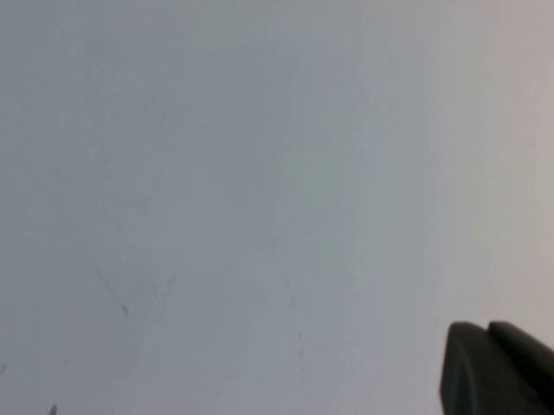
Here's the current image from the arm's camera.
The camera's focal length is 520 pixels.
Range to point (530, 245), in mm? Somewhere near 608 millimetres.
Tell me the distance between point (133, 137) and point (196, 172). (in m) That's roughly 0.074 metres.
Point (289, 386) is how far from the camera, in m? Roughly 0.616 metres from the viewpoint.
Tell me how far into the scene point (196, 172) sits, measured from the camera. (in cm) Approximately 56.1 centimetres.
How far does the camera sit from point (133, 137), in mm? About 548 millimetres from the camera.
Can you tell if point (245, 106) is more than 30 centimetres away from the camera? yes
